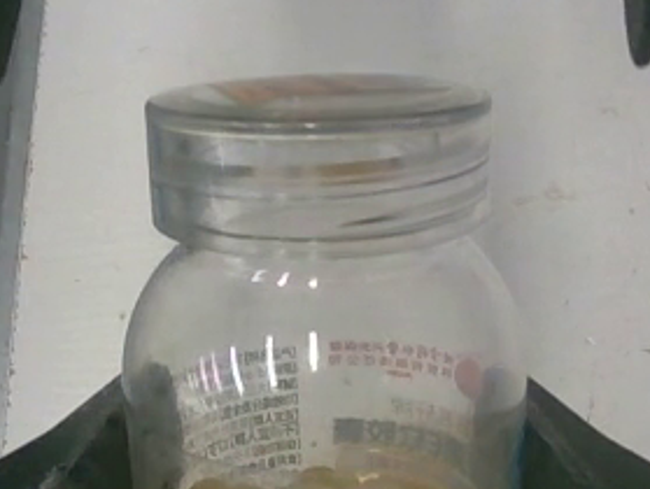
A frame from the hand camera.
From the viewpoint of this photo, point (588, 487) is 0.092 meters away.
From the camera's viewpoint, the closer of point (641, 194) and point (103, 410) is point (103, 410).
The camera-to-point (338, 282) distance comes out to 0.091 meters.
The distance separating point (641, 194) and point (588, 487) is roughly 0.260 meters.
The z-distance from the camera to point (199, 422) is 0.094 meters.
